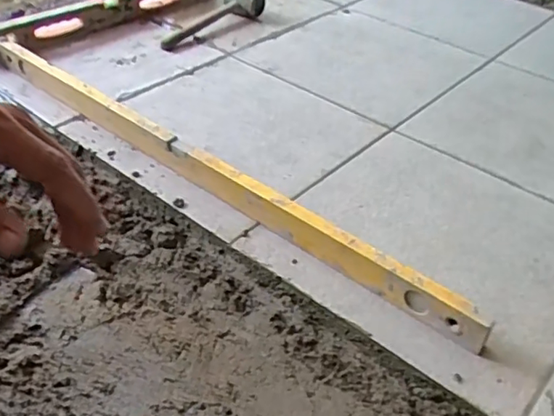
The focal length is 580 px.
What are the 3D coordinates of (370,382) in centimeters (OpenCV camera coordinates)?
(10.3, 19.3, 63.7)

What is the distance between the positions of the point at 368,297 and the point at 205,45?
74.8 centimetres

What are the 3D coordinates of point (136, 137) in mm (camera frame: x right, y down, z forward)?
(-219, -111, 916)

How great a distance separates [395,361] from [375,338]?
3.3 centimetres

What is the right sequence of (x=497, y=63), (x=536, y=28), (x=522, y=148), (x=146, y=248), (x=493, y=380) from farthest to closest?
(x=536, y=28)
(x=497, y=63)
(x=522, y=148)
(x=146, y=248)
(x=493, y=380)

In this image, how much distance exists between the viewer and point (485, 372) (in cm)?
63.0

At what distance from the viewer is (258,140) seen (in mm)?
978

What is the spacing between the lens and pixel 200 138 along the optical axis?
1.01 m

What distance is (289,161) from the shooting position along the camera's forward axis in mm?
934

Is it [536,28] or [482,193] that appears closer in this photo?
[482,193]

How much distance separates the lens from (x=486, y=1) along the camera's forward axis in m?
1.65

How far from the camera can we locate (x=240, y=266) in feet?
2.52

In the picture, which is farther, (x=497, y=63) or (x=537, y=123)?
(x=497, y=63)

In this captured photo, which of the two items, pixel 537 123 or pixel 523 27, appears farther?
pixel 523 27

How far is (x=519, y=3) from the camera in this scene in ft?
5.67

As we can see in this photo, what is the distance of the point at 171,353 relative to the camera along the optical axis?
64.6cm

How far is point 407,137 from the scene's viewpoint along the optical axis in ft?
3.34

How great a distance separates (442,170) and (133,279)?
20.31 inches

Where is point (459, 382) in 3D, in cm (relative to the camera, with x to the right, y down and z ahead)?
(19.8, 18.8, 62.0)

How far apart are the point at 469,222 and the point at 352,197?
6.82 inches

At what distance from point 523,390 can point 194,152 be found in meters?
0.53

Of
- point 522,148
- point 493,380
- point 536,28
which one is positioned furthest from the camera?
point 536,28

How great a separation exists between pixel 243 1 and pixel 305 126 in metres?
0.51
